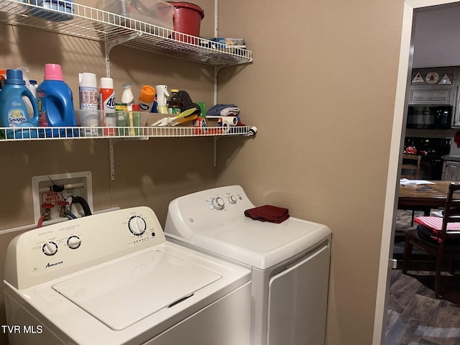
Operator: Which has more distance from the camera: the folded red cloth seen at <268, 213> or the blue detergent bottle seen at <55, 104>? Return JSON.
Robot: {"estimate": "folded red cloth"}
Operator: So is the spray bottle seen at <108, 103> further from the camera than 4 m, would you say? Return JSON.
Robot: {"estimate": false}
